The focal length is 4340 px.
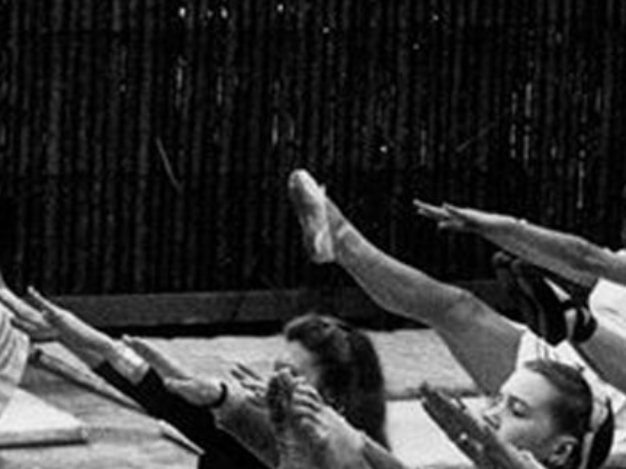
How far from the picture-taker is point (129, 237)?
11996 millimetres

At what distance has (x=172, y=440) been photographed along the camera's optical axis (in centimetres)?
843

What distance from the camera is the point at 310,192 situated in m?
9.28

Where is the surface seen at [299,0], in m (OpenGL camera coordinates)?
(-0.04, 0.65, -11.98)

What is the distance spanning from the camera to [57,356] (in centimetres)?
1078

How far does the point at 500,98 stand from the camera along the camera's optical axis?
40.5ft

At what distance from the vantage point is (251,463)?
26.0ft

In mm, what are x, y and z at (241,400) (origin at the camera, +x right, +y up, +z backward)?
(-111, -259, -6796)

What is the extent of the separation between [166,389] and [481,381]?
2514 millimetres

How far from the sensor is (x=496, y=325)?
9.57 metres

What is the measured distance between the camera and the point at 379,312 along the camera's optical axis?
12518 mm

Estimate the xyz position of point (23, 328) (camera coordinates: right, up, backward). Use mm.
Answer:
(-572, -187, -8593)

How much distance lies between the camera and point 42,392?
444 inches
